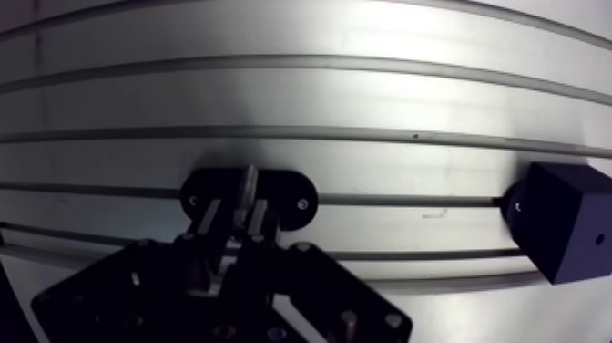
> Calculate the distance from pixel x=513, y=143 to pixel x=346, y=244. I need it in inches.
6.3 inches
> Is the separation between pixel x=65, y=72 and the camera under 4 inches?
no
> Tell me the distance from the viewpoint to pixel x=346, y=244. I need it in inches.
10.8 inches
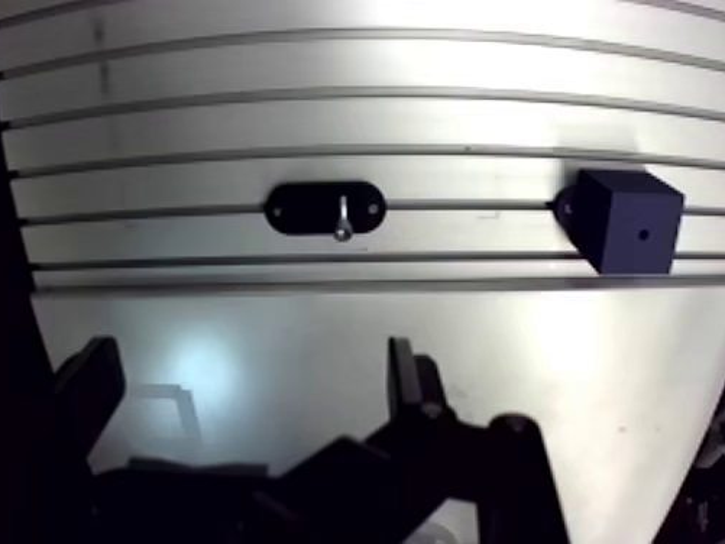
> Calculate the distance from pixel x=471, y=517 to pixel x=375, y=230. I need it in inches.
15.6 inches
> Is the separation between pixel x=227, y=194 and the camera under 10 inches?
no
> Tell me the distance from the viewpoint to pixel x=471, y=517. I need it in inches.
25.2 inches
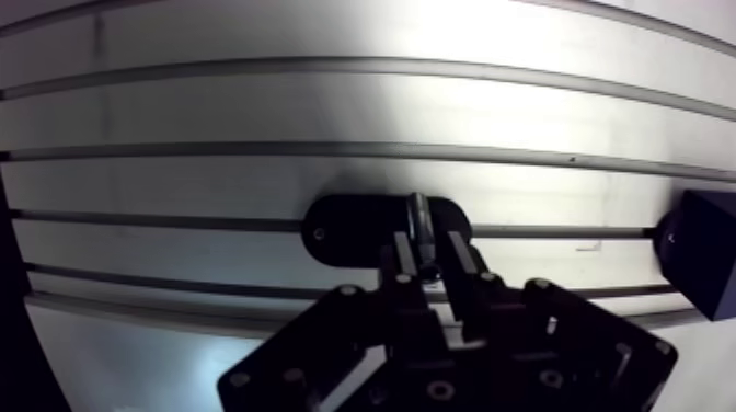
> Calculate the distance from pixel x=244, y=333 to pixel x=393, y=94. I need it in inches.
7.5 inches
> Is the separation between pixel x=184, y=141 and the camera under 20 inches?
yes
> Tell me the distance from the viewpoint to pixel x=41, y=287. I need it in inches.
11.6 inches
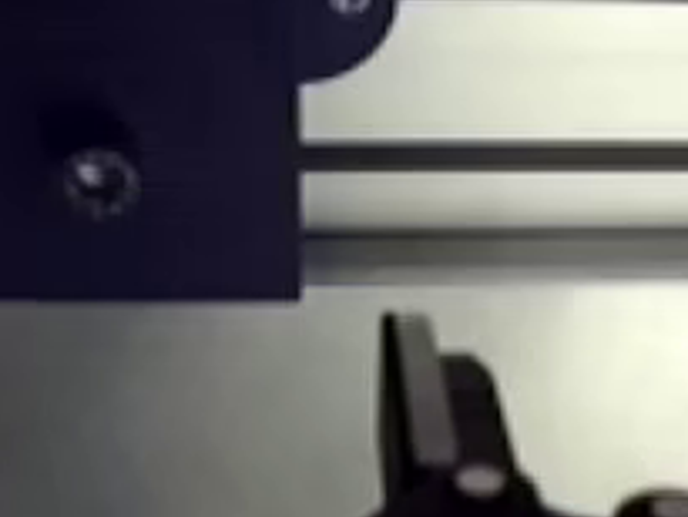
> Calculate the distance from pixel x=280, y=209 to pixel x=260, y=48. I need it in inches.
1.4 inches
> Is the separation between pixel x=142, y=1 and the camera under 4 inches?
no
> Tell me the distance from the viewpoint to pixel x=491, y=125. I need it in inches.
12.6 inches
